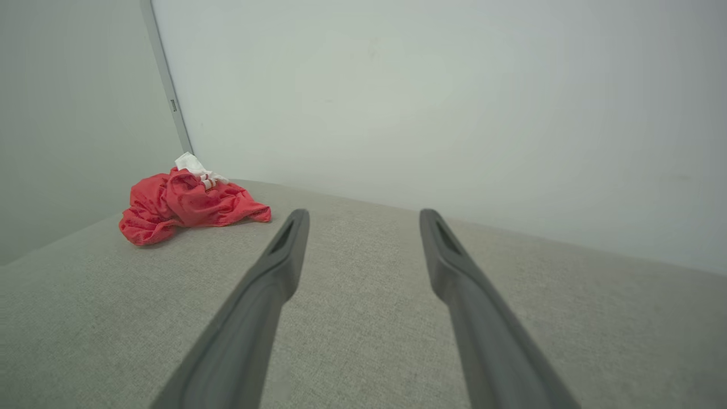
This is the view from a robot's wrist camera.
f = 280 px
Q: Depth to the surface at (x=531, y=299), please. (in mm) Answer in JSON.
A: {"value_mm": 273}
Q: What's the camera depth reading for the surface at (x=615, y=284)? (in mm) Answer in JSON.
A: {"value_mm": 293}
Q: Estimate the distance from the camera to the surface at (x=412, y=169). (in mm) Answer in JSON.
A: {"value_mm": 615}
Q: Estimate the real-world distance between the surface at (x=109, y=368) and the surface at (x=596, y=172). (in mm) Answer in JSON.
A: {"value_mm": 683}
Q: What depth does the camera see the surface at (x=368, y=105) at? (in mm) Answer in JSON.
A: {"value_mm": 609}
